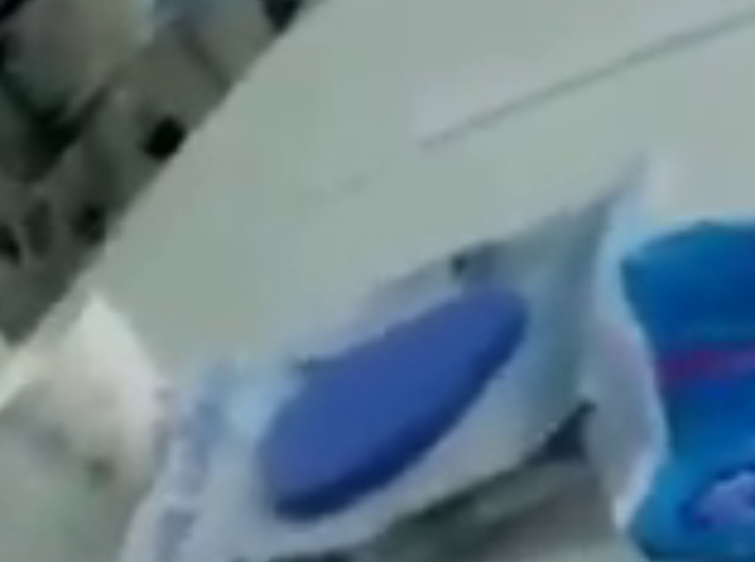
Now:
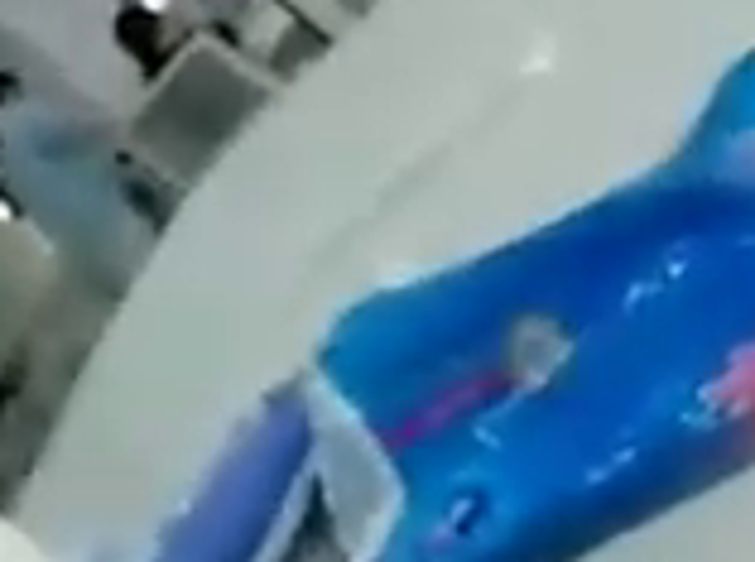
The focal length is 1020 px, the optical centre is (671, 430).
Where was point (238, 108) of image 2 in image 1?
out of view
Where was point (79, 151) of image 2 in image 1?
out of view
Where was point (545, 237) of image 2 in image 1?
out of view
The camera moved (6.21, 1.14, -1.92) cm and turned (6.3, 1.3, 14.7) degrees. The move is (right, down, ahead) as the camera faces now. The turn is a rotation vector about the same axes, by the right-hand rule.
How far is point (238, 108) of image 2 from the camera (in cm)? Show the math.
Same point in image 1: out of view, so can't triangulate
Depth by eye ~ 279.4 cm
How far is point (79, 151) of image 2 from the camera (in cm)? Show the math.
Same point in image 1: out of view, so can't triangulate
Depth by eye ~ 321.8 cm
